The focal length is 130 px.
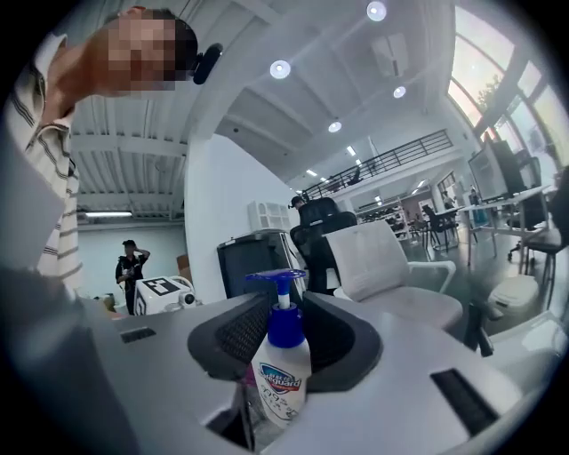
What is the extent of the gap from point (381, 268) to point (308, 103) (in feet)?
19.174

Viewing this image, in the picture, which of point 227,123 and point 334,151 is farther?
point 334,151

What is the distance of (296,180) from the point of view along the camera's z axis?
271.46 inches

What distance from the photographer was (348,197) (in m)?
5.158

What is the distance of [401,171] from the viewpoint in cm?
387.1

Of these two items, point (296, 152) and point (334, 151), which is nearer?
point (334, 151)

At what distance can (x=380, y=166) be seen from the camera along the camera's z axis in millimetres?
4569

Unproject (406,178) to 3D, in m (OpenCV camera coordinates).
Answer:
(4.675, -1.895, 3.981)

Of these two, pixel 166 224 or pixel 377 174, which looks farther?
pixel 377 174

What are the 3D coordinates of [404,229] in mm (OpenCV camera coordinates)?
(4460, 91, 4059)

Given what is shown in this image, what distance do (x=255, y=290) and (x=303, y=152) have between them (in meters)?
6.523

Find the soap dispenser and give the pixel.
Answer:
(277, 351)

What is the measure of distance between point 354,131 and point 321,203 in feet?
19.430

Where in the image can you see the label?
(281, 378)

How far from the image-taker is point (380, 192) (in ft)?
16.258

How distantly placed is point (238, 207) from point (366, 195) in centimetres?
503.6

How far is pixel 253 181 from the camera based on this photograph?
2.972 metres

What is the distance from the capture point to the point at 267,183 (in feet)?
10.819

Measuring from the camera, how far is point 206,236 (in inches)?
45.58
